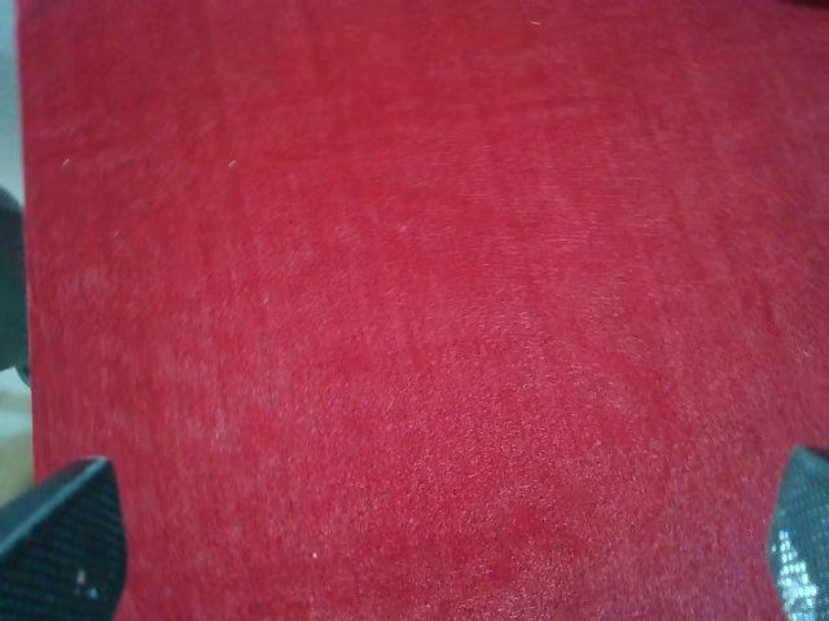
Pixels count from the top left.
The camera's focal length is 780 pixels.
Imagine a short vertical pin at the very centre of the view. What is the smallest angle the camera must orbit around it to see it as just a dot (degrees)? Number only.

16

